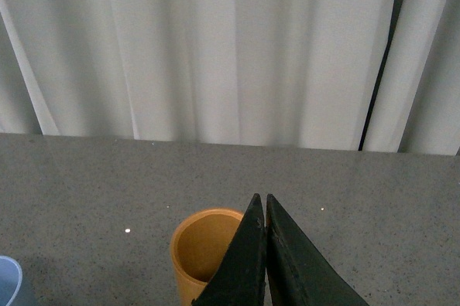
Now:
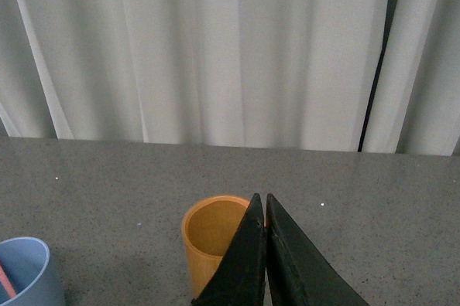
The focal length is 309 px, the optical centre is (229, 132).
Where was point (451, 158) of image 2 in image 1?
[456, 158]
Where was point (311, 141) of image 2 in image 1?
[311, 139]
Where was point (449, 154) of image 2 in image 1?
[454, 154]
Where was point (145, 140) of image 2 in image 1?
[136, 136]
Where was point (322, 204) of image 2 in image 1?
[322, 208]
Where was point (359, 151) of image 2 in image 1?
[360, 150]
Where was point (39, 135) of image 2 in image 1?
[23, 131]
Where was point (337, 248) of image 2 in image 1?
[338, 258]
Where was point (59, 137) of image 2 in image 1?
[44, 134]
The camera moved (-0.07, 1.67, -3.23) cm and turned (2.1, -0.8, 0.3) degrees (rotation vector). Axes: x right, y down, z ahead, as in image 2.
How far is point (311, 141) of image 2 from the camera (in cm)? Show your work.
Same point in image 1: (311, 139)
Lens distortion: small
With the camera's turn undone = (311, 139) rotated by (-2.1, 0.8, -0.3) degrees = (316, 150)
Shift in y = 150 - 141 = 9 px, too small to triangulate
Estimated depth ≈ 62.5 cm
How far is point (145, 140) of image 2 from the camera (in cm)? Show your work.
Same point in image 1: (136, 136)
Lens distortion: small
With the camera's turn undone = (136, 136) rotated by (-2.1, 0.8, -0.3) degrees = (141, 148)
Shift in y = 148 - 140 = 8 px, too small to triangulate
Estimated depth ≈ 66.3 cm
